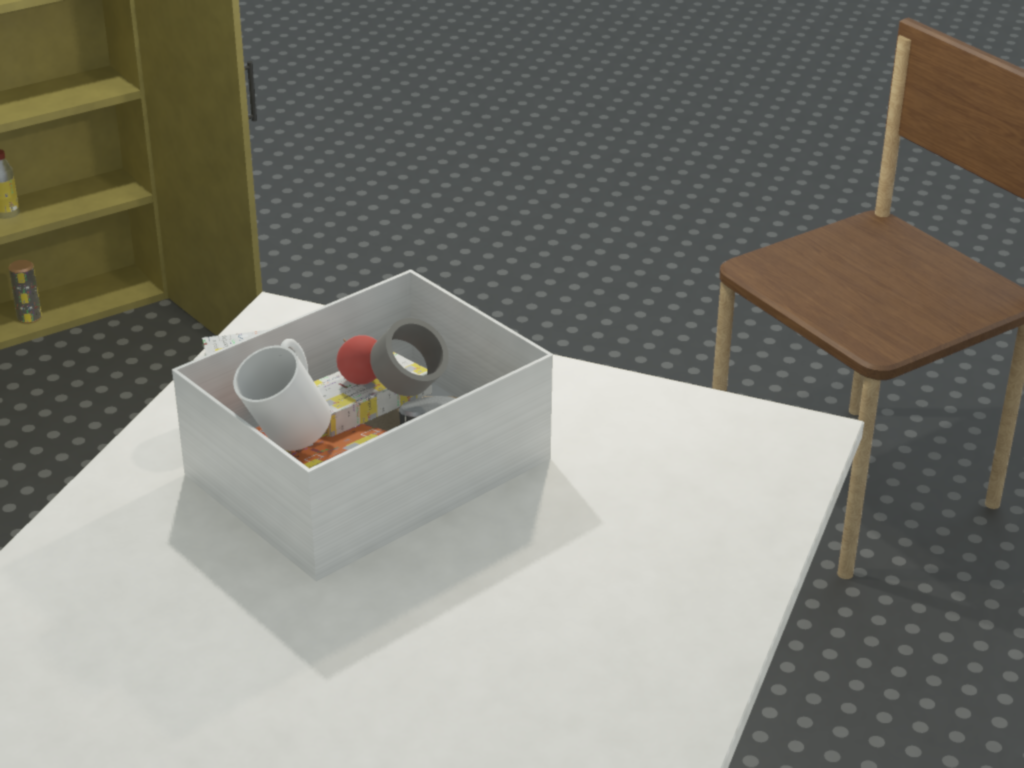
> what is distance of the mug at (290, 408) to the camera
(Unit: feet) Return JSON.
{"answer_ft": 7.4}
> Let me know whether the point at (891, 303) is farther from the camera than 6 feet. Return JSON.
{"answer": true}
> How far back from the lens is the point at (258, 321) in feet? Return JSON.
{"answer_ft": 9.1}
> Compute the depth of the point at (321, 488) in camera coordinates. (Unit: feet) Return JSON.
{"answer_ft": 7.2}
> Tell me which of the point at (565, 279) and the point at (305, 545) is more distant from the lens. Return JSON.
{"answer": "point at (565, 279)"}
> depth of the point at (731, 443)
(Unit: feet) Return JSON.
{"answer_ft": 8.2}
